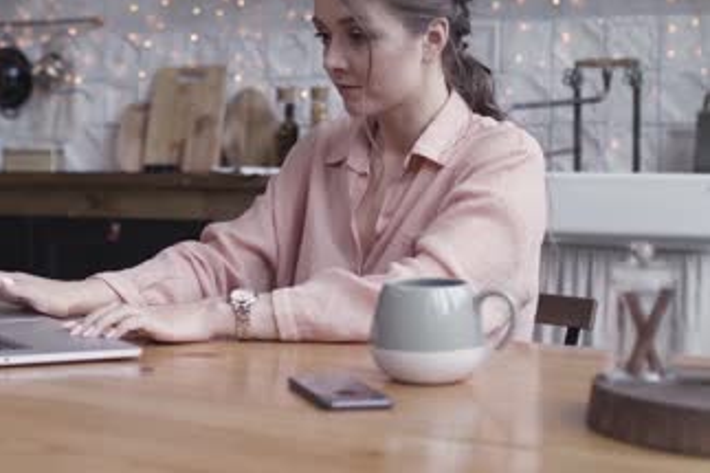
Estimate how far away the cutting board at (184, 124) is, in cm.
405.5
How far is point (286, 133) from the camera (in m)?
3.81
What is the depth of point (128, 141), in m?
4.19
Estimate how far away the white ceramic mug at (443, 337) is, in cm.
122.9
